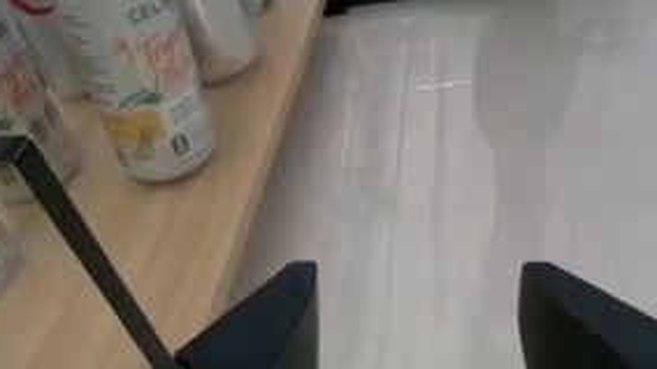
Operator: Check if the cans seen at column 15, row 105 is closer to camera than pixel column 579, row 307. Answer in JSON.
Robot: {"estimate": false}
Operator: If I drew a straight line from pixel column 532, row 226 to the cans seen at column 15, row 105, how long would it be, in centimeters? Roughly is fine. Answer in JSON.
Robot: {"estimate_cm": 29}
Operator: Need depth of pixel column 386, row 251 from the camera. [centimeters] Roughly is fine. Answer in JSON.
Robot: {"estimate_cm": 41}
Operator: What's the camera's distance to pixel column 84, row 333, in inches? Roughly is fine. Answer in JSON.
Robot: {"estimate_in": 14}
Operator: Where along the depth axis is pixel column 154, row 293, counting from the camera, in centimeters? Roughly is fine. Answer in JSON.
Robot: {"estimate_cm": 36}
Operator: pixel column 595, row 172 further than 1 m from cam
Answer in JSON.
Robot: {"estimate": false}
